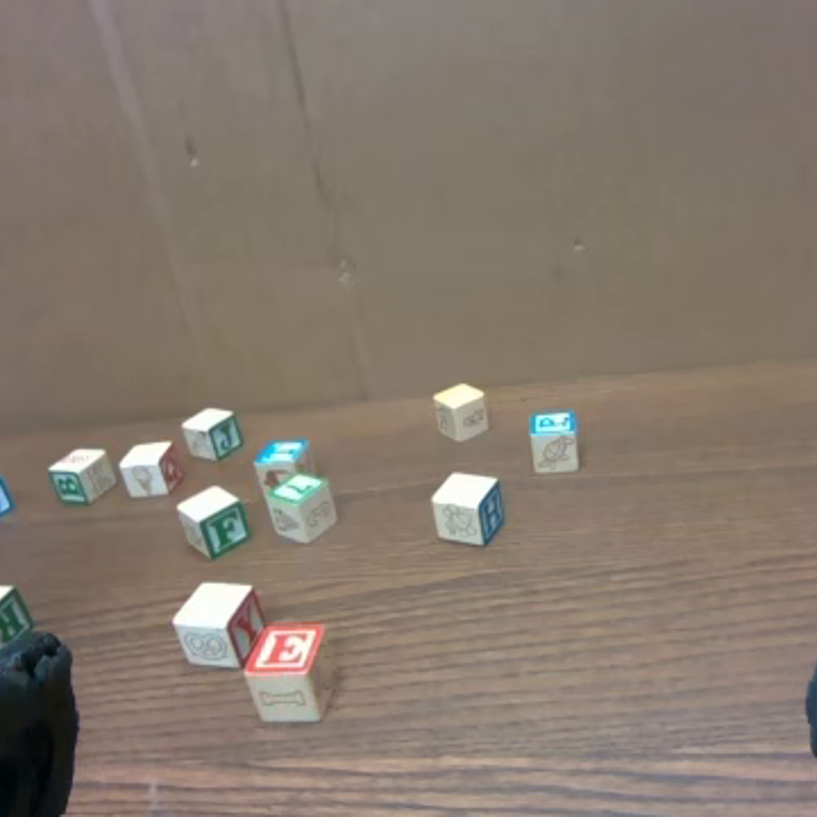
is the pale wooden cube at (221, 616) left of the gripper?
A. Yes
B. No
A.
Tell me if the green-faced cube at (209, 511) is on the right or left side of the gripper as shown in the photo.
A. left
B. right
A.
